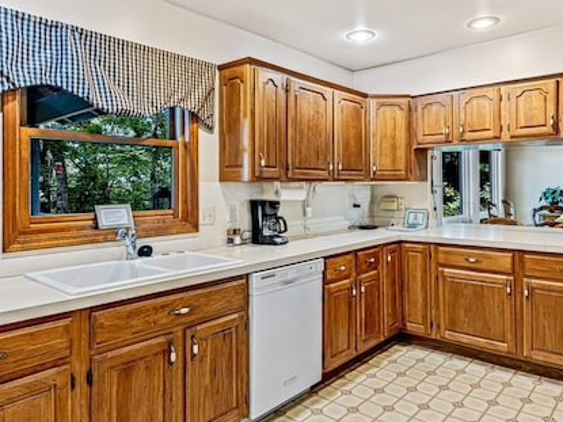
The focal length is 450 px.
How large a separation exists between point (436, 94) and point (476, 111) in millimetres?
398

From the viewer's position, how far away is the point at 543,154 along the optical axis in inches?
282

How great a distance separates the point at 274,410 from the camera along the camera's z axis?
2685 mm

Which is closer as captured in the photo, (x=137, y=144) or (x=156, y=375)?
(x=156, y=375)

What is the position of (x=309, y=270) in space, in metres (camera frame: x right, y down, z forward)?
(0.18, 0.35, 2.73)

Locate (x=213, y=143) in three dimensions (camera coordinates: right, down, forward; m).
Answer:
(-0.45, -0.46, 3.05)

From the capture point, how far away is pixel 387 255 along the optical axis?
343cm

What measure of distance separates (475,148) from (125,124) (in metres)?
2.83

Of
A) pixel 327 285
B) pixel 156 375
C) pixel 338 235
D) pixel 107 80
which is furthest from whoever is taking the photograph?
pixel 338 235

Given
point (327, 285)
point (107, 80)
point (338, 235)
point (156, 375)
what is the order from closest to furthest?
point (156, 375), point (107, 80), point (327, 285), point (338, 235)

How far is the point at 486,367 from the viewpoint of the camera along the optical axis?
10.4ft

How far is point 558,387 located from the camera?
2834 millimetres

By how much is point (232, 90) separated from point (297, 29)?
2.33 feet

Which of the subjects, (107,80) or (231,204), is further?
(231,204)

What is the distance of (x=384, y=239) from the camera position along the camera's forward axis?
338 centimetres

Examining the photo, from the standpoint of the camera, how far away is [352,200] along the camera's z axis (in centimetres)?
425

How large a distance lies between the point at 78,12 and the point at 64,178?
0.86 m

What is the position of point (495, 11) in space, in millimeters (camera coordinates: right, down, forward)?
(1389, -1292, 2783)

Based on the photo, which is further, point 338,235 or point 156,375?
point 338,235

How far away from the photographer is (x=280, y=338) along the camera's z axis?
100 inches

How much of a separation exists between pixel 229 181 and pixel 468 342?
2.05 m

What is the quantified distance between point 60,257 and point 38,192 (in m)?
0.34

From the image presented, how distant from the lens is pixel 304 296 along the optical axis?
2.70 meters
